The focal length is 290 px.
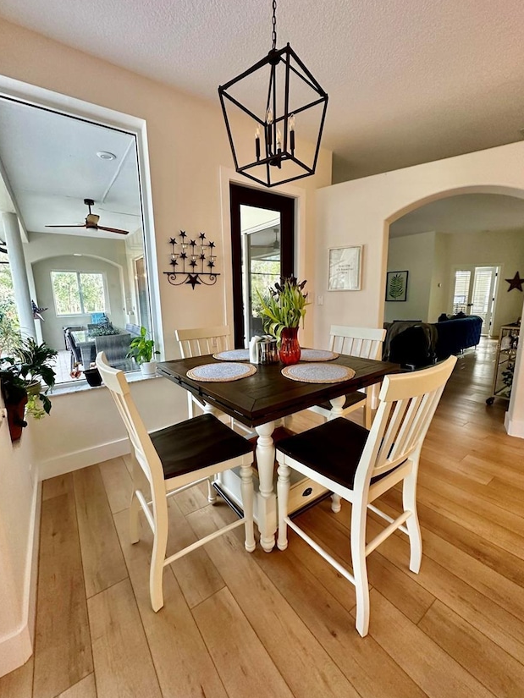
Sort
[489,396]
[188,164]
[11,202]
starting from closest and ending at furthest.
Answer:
[11,202], [188,164], [489,396]

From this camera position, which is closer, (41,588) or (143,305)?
(41,588)

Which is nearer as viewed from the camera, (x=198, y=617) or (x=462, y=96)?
(x=198, y=617)

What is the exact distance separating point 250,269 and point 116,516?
8.13 ft

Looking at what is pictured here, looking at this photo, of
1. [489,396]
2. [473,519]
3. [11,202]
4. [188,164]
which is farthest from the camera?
[489,396]

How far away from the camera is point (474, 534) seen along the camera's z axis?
62.1 inches

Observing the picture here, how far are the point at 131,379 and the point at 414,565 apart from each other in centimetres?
223

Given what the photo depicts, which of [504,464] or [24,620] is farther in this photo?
[504,464]

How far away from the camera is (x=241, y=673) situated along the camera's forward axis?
3.33 feet

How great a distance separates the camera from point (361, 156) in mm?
3554

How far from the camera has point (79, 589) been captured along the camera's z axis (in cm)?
131

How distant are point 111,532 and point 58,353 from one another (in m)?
1.34

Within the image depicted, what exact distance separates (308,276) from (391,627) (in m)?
3.14

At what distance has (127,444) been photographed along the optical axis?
96.0 inches

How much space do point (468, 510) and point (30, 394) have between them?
2734 mm

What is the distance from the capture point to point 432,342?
4528 mm

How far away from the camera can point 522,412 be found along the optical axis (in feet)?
8.43

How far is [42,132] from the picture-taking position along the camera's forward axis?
2.07 m

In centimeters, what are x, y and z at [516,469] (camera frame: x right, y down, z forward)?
(185, 88, 212)

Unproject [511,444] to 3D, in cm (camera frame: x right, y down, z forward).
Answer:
(211, 80, 246)

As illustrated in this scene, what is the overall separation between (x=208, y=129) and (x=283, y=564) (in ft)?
10.8

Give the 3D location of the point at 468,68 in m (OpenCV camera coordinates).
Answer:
(1.55, -2.12, 2.15)

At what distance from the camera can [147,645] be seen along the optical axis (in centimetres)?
110
